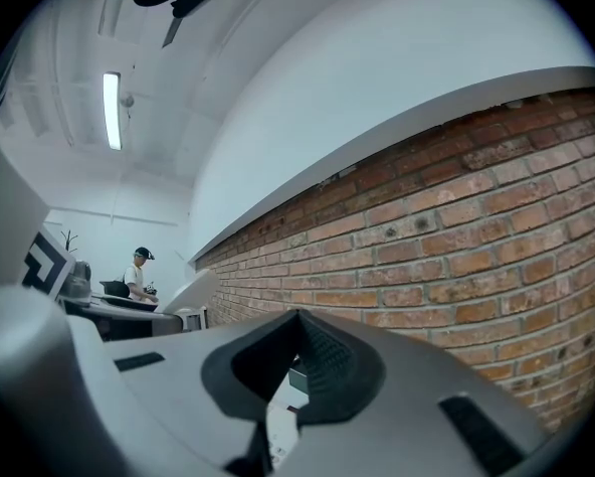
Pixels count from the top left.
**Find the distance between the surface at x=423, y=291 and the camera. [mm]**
Around 307 mm.

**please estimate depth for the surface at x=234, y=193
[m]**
Around 0.851 m.

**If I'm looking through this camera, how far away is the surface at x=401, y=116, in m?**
Around 0.250 m.

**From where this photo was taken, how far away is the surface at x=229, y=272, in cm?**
Around 117.3 cm.

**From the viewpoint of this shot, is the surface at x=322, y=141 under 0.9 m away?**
Yes.

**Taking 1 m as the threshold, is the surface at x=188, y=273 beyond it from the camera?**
Yes.

